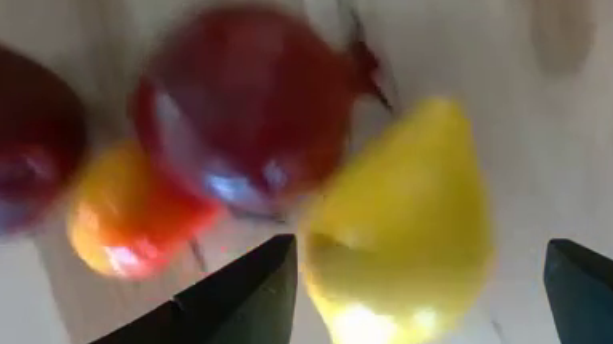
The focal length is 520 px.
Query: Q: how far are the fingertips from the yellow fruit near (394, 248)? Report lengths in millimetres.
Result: 9mm.
